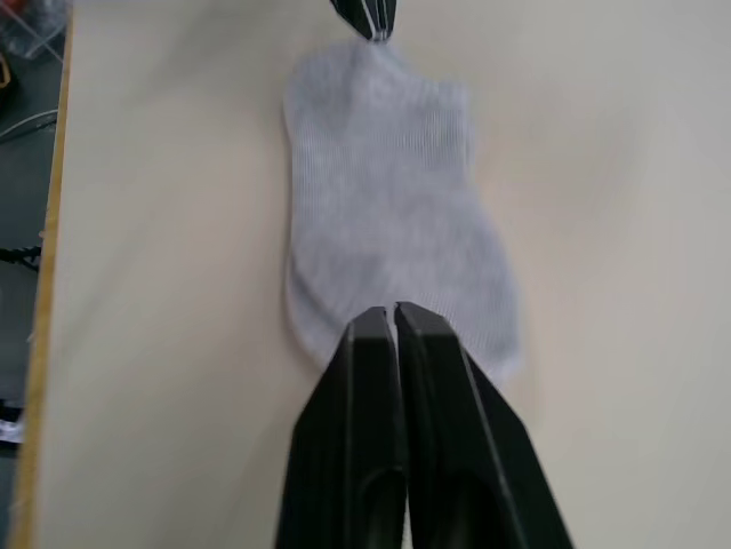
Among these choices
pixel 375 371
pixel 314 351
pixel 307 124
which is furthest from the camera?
pixel 307 124

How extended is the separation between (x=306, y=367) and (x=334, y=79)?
14.1cm

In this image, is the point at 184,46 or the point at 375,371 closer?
the point at 375,371

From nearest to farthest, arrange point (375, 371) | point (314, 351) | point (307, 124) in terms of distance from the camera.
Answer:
point (375, 371) < point (314, 351) < point (307, 124)

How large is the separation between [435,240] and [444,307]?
0.091 ft

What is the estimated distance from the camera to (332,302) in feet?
0.494

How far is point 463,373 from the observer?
6.9cm

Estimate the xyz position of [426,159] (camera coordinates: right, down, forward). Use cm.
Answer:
(2.6, -4.7, 18.9)

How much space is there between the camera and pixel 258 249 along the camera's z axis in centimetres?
17.0

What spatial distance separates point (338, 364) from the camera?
7.1 cm

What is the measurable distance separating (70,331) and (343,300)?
110 millimetres

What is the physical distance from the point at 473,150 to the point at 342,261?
7.8 centimetres

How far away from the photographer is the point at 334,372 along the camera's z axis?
7.0 centimetres

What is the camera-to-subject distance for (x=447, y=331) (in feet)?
0.254

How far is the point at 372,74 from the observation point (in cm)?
20.9

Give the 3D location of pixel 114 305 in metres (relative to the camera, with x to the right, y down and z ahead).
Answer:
(-0.096, 0.013, 0.168)

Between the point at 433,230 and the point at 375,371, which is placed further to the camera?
the point at 433,230

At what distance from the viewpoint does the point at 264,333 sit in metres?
0.152

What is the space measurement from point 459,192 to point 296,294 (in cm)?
7.6

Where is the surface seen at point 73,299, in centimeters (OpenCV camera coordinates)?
(-11.8, 1.1, 17.7)

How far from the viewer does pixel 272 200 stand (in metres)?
0.181

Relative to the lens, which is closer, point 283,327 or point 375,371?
point 375,371
